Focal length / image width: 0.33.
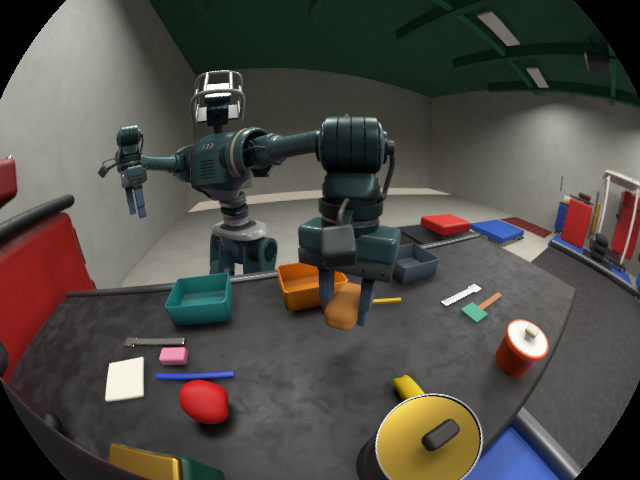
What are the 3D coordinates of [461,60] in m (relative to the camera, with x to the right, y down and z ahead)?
(4.036, -5.119, 3.441)

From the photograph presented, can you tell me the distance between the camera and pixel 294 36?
11.966ft

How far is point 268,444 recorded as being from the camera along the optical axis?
0.158 meters

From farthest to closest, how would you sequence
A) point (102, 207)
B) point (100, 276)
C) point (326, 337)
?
point (102, 207), point (100, 276), point (326, 337)

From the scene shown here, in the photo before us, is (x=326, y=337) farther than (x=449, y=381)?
Yes

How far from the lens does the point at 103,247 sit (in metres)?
1.588

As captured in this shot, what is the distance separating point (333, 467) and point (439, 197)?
8725 mm

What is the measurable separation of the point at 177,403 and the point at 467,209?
24.232 feet

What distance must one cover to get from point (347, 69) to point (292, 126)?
3.090 m

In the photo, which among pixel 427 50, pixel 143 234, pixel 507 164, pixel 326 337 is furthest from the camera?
pixel 507 164

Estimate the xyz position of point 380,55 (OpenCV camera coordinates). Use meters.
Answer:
(1.874, -5.716, 4.563)

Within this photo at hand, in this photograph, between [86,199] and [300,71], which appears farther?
[300,71]

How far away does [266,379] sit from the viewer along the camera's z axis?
0.252 meters

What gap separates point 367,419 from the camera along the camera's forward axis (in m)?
0.192

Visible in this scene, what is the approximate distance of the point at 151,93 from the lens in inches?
95.40

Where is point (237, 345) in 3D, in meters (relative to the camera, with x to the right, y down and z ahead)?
(-0.140, 0.179, 0.308)

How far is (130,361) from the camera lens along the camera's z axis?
0.702 ft

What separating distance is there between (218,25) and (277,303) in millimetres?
5873

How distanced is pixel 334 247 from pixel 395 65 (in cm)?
816.7

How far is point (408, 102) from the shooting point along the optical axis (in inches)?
297.67

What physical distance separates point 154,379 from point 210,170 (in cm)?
63.3

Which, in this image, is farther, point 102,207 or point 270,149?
point 102,207

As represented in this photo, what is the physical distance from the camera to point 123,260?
2.019 meters
